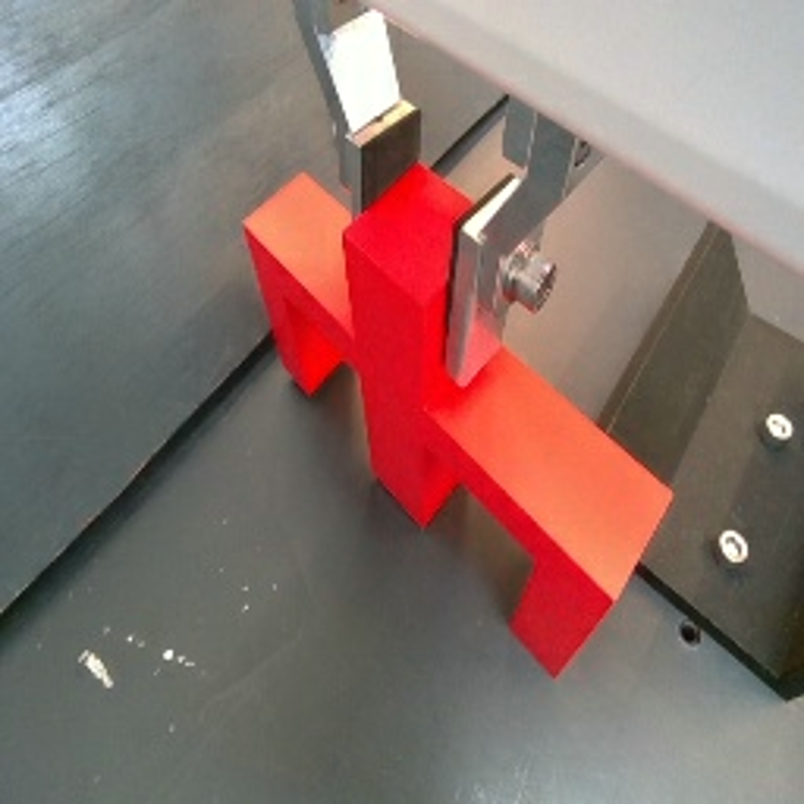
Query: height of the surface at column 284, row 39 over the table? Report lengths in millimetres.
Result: Relative to the table, the height of the surface at column 284, row 39 is 70 millimetres.
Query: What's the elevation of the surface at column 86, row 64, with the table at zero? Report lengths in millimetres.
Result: Measured up from the table, the surface at column 86, row 64 is at 90 millimetres.
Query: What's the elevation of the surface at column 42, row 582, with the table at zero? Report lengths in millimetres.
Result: Relative to the table, the height of the surface at column 42, row 582 is 0 millimetres.
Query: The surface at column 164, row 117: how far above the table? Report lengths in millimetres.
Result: The surface at column 164, row 117 is 71 millimetres above the table.
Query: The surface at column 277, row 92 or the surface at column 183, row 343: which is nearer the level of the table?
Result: Of the surface at column 277, row 92 and the surface at column 183, row 343, the surface at column 183, row 343 is lower.
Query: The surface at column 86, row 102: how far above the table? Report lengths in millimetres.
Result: Relative to the table, the height of the surface at column 86, row 102 is 84 millimetres.
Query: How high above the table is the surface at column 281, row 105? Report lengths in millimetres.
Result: Measured up from the table, the surface at column 281, row 105 is at 55 millimetres.
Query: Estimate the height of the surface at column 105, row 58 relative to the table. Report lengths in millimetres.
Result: Measured up from the table, the surface at column 105, row 58 is at 89 millimetres.
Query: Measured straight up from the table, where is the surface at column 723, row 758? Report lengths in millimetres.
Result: Measured up from the table, the surface at column 723, row 758 is at 0 millimetres.
